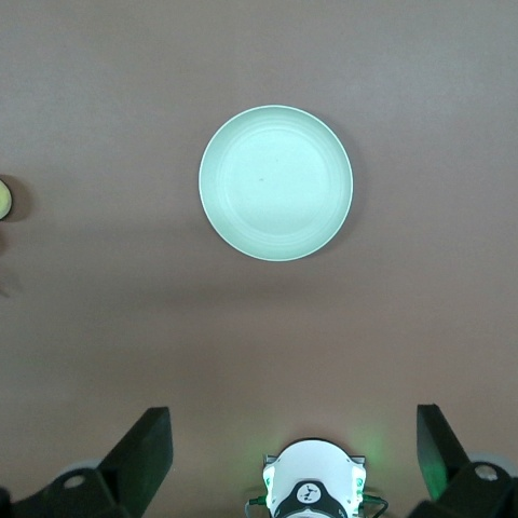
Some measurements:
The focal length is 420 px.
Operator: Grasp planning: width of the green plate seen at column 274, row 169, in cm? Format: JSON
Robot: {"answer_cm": 22}
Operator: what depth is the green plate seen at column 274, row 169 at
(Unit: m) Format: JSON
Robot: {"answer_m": 0.62}
